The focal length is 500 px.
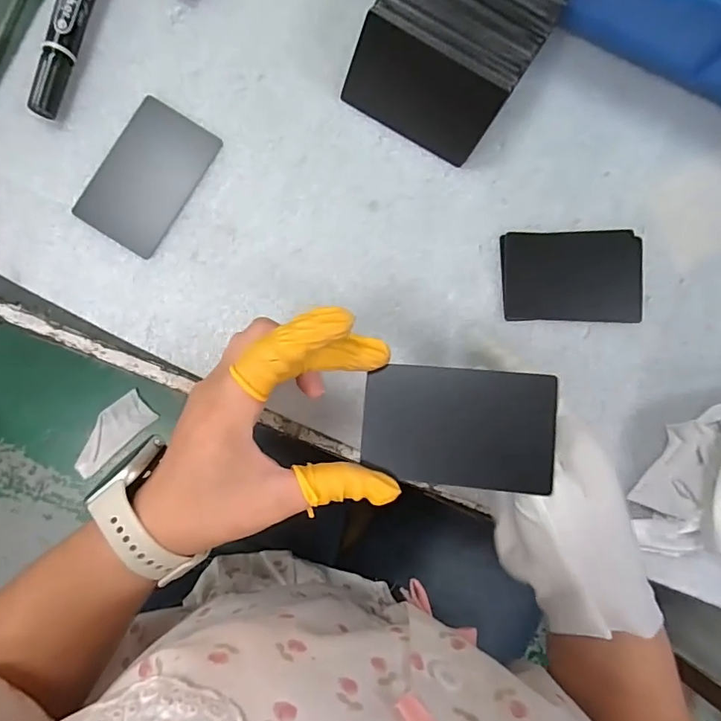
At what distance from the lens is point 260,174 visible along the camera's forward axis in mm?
297

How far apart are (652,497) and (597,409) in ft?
0.198

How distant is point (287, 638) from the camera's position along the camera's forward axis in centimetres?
19.2

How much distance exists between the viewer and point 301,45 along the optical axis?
12.02 inches

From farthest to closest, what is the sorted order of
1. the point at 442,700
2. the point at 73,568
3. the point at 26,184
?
the point at 26,184 → the point at 73,568 → the point at 442,700

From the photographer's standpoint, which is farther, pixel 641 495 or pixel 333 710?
pixel 641 495

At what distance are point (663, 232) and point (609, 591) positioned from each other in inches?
8.59

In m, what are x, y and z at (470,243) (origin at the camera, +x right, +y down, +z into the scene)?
(0.066, -0.071, 0.314)

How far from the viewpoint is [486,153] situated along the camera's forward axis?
1.037 feet

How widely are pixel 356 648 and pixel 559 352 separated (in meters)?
0.206

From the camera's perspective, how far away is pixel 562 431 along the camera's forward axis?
0.241 metres

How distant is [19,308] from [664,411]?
393 millimetres

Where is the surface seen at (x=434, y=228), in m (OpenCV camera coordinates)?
(0.043, -0.081, 0.311)

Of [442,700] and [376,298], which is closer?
[442,700]

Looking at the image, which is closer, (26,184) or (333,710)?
(333,710)

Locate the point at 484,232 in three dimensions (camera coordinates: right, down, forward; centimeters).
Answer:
(7.4, -7.8, 31.6)

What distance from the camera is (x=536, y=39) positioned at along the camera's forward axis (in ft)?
0.891

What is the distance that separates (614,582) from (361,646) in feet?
0.390

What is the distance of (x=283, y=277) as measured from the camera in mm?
297

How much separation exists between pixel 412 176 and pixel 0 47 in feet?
0.828

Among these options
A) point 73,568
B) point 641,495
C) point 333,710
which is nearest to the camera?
point 333,710

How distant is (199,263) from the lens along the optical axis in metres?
0.291

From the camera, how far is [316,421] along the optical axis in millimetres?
298
